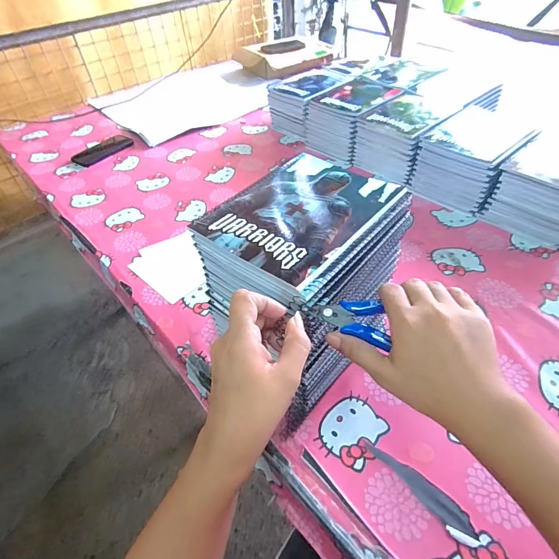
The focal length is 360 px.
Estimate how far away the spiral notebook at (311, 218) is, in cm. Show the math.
Edge pixels: (189, 226), (406, 191)
Physical size: about 23.8 cm
Apparent size = sqrt((406 - 189)^2 + (226 - 191)^2) = 220 px
Depth = focal length * physical size / apparent size = 360 * 23.8 / 220 = 38.9 cm
